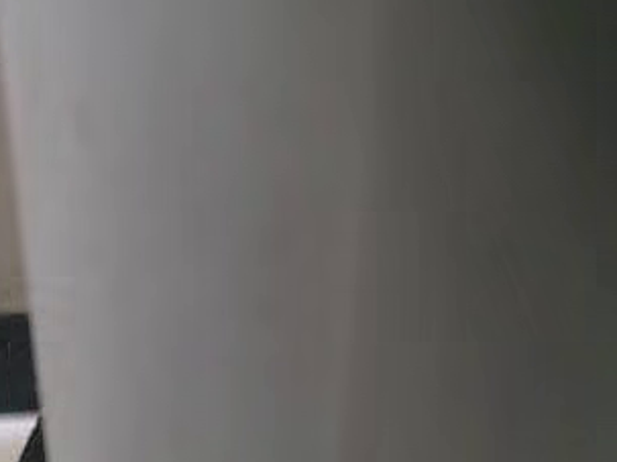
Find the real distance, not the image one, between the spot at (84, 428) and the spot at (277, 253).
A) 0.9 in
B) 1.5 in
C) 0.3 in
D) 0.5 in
A
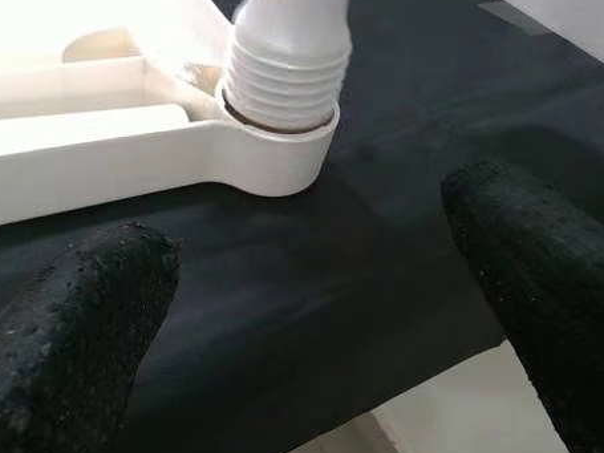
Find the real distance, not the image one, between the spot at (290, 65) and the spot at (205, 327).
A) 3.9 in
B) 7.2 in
A
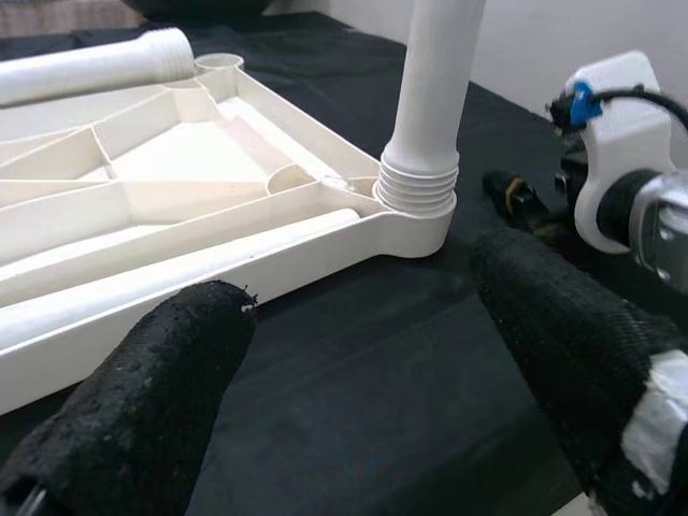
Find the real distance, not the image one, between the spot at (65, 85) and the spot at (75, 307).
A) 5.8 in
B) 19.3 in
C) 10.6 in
C
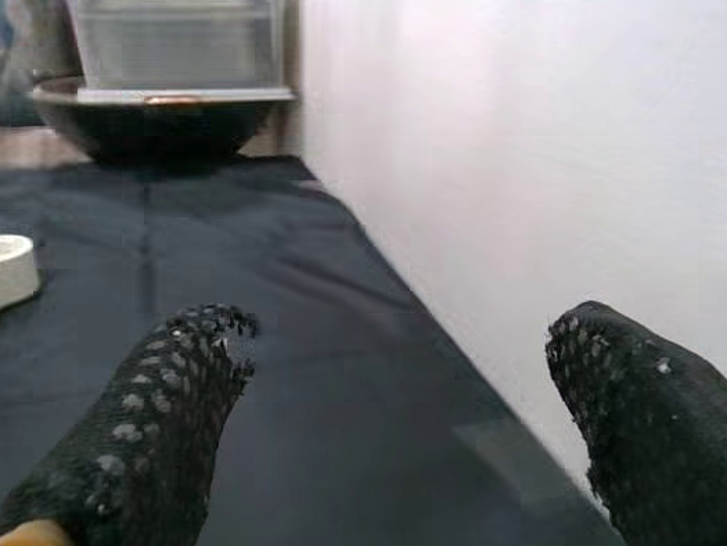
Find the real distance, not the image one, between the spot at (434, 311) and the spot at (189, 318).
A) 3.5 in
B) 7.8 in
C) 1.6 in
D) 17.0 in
D
